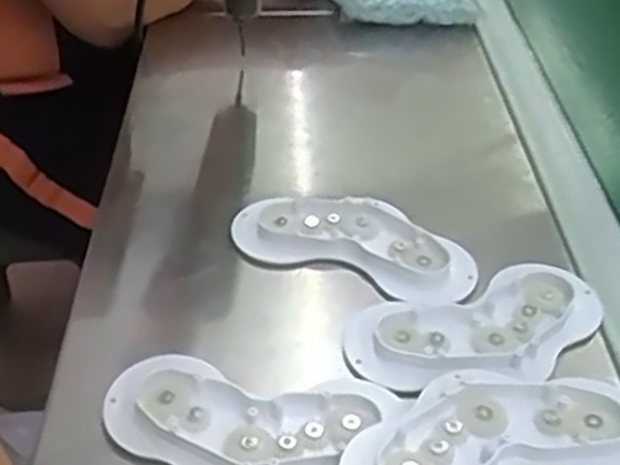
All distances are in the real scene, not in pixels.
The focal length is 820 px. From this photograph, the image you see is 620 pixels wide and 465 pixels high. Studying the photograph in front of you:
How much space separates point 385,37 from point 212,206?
10.79 inches

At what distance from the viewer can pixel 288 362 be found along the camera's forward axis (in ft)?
1.461

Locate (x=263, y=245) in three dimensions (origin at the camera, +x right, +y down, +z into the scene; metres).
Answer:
(-0.028, 0.008, 0.501)

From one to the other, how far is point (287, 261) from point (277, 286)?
0.062 feet

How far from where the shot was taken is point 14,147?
831 millimetres

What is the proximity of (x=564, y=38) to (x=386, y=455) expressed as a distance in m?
1.435

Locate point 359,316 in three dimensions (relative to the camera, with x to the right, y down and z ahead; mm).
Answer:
(28, 47, 460)

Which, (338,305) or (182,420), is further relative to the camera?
(338,305)

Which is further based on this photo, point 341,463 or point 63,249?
point 63,249

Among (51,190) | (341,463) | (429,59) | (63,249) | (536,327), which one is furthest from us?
(63,249)

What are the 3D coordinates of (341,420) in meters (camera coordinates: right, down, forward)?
(0.015, 0.091, 0.399)

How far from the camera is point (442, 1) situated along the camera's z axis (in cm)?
71.2

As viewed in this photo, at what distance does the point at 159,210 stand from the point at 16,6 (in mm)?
370

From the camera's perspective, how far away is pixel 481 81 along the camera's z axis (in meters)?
0.666

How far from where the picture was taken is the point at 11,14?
77.6 cm

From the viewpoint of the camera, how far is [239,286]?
0.484m

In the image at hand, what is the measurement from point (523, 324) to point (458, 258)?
0.058 m

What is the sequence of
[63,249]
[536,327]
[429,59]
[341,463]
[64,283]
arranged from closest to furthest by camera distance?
[341,463] → [536,327] → [429,59] → [63,249] → [64,283]

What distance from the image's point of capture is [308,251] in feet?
1.629

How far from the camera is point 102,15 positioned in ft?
2.239

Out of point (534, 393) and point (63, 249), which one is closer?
point (534, 393)

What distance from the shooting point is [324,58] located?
69.2 cm

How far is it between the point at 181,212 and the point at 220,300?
8.1 cm
